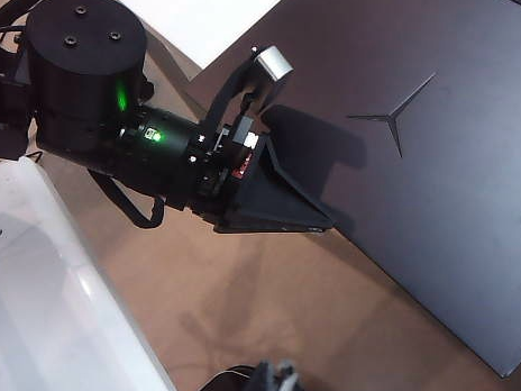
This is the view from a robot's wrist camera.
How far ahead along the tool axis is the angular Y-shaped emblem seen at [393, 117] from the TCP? That'd be 305 mm.
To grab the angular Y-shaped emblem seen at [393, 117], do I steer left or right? Pretty sure it's right.
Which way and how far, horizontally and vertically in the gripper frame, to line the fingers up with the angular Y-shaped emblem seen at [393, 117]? It's 61 mm right and 98 mm down in the gripper's frame.
